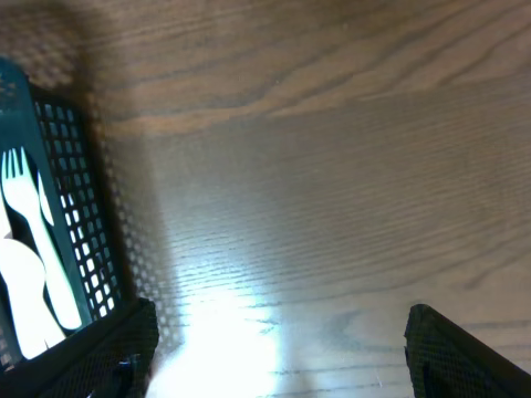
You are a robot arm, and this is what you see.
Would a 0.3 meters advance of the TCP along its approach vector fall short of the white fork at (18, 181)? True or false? False.
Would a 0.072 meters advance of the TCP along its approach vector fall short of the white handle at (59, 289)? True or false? True.
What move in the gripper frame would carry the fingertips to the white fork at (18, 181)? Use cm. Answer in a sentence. The fingertips will meet the white fork at (18, 181) after a gripper-frame move of 21.1 centimeters to the left, 3.6 centimeters down and 19.2 centimeters forward.
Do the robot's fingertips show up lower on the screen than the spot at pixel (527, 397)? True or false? False.
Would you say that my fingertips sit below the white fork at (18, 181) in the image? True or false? True.
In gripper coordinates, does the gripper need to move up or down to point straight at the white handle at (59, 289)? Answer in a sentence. In the gripper frame, the vertical direction toward the white handle at (59, 289) is down.
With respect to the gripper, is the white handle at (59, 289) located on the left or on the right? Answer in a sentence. In this image, the white handle at (59, 289) sits on the gripper's left.
